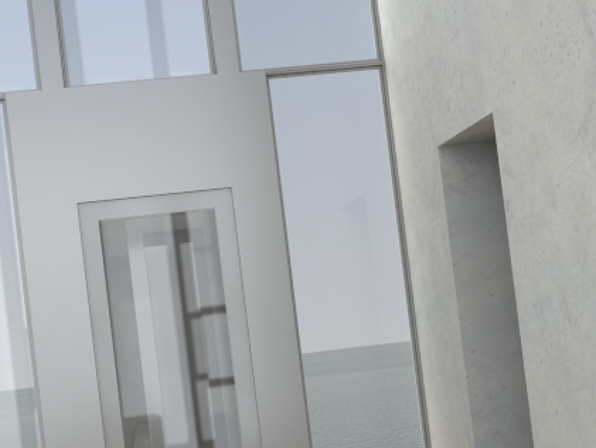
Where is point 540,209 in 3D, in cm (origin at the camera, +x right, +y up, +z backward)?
(89, 5, -460)

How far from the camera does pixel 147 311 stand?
6520 millimetres

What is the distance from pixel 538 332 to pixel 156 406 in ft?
8.04

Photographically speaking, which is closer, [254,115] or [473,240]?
[473,240]

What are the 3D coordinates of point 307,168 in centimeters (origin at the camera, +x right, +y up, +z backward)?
(5, 30, -678)

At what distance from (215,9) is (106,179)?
1068mm

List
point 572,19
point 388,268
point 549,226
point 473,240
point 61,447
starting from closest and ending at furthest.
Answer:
point 572,19, point 549,226, point 473,240, point 61,447, point 388,268

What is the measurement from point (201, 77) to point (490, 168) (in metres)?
1.65

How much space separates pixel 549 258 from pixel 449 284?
1.45m

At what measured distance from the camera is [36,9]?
6.55 meters

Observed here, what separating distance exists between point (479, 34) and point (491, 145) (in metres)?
0.95

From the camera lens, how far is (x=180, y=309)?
654cm

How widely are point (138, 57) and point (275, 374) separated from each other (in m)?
1.83

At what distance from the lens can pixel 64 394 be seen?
6390 millimetres

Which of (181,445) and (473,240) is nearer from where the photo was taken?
(473,240)

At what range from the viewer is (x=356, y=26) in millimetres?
6894

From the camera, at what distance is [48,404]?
638 cm

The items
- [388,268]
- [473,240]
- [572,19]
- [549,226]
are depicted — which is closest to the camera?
[572,19]

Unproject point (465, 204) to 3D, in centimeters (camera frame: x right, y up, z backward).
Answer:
(79, 9, -592)

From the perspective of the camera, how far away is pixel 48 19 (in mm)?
6559

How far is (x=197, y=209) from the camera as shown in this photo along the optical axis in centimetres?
659

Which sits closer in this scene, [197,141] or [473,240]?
[473,240]

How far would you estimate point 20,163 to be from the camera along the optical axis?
647cm
